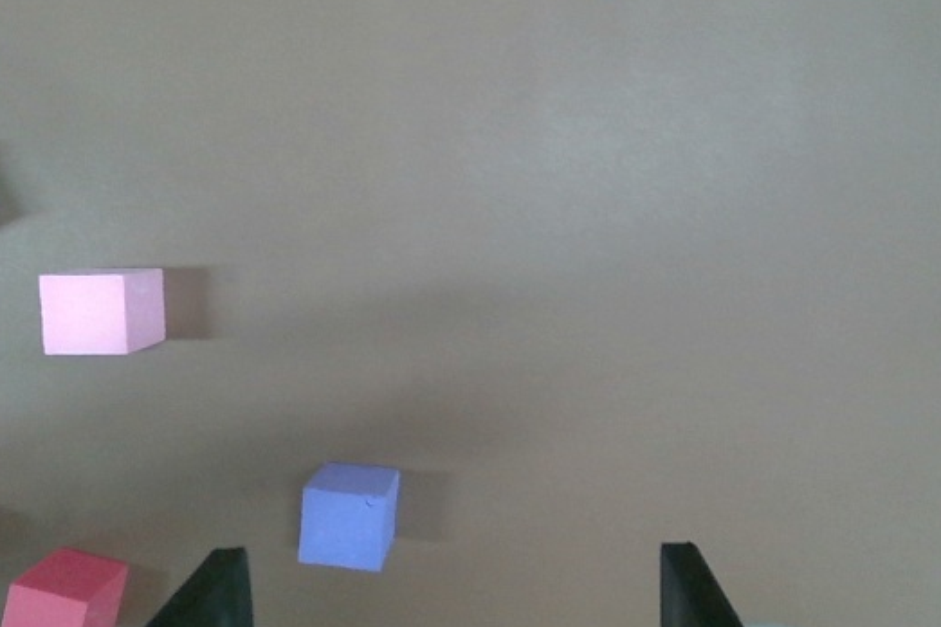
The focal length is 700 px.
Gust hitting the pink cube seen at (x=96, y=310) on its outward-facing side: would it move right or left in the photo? right
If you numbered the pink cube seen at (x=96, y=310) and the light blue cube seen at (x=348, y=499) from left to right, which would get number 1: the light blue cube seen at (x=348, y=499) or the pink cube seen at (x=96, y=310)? the pink cube
